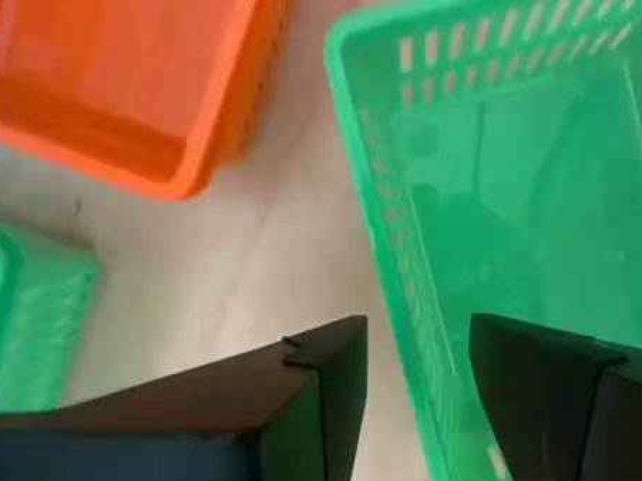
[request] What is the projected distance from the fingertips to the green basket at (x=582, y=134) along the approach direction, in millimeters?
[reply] approx. 82 millimeters
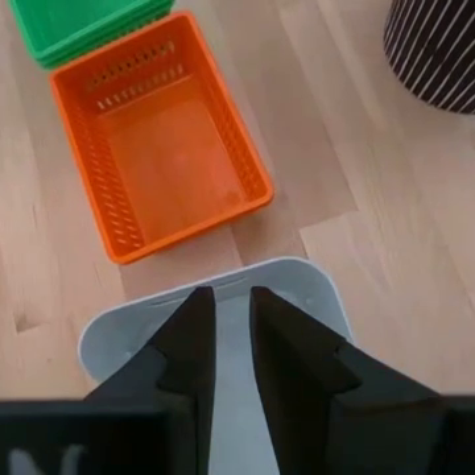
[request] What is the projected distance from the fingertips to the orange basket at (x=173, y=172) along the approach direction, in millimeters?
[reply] approx. 232 millimeters
